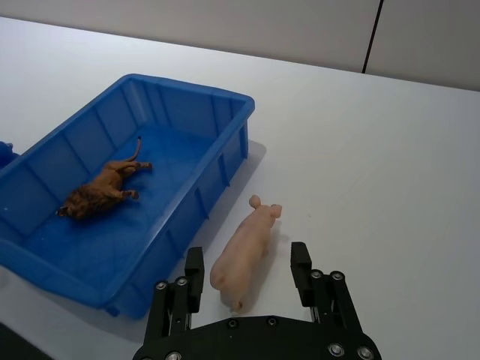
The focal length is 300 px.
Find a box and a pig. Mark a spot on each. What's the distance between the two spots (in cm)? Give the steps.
Box: pixel (226, 101), depth ≈ 32.6 cm
Pig: pixel (244, 251), depth ≈ 22.5 cm
Gap across the image ≈ 14.3 cm
Depth gap = 32.6 - 22.5 = 10.1 cm
Distance = √(gap across the image² + depth gap²) = √(14.3² + 10.1²) = 17.5 cm
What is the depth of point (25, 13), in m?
0.711
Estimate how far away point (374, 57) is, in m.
0.448
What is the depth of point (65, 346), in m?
0.236
